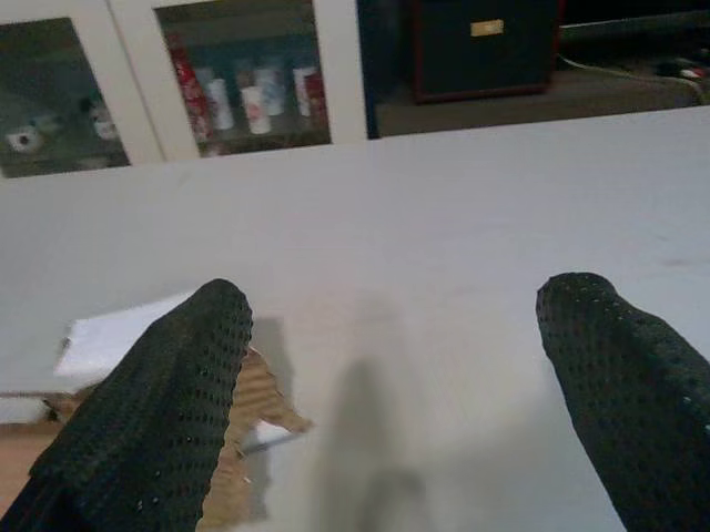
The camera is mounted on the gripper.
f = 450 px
**Question:** Can you tell how far the white slip at 123,334 is from the camera, in cm? Leave out the unit.
**Answer:** 19.1

**Question:** Between the white slip at 123,334 and the spot at 297,109, what's the distance, in cm? Leave out the unit.
**Answer:** 69.9

**Question:** If you measured straight from the spot at 628,497 to the spot at 94,118 with a ruler, what would you get, in cm? Leave out the unit.
**Answer:** 93.2

**Question:** How much distance lies between the spot at 607,472 and the spot at 98,73, point to point, in cm? Leave out the unit.
**Answer:** 85.2

**Question:** What's the camera's distance to the spot at 297,109, in cm? Leave out the unit.
**Answer:** 81.4

